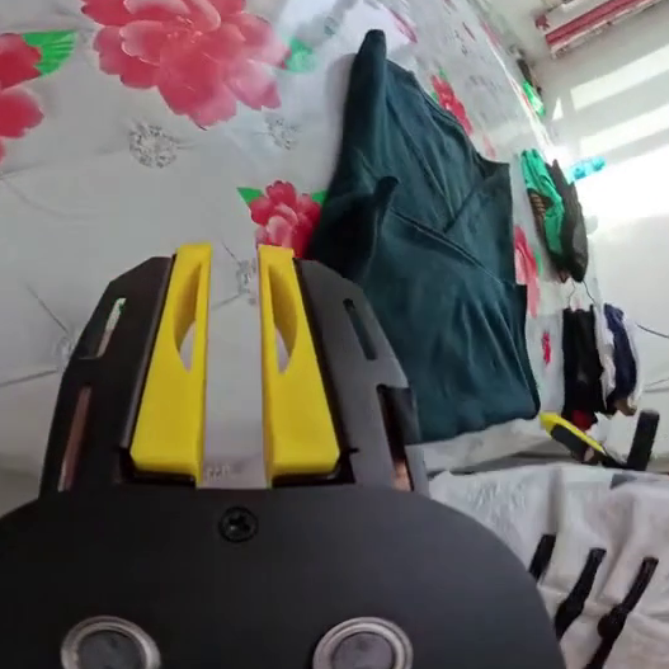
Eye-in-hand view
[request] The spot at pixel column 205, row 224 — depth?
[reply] The camera is separated from the spot at pixel column 205, row 224 by 211 millimeters.
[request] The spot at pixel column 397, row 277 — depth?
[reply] The camera is separated from the spot at pixel column 397, row 277 by 346 millimeters.
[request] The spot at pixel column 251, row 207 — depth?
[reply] The camera is separated from the spot at pixel column 251, row 207 by 238 millimeters.
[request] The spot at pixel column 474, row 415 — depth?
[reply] The camera is separated from the spot at pixel column 474, row 415 by 428 millimeters.
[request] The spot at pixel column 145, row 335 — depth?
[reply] The camera is separated from the spot at pixel column 145, row 335 by 78 millimeters.
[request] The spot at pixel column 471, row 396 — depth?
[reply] The camera is separated from the spot at pixel column 471, row 396 by 431 millimeters.
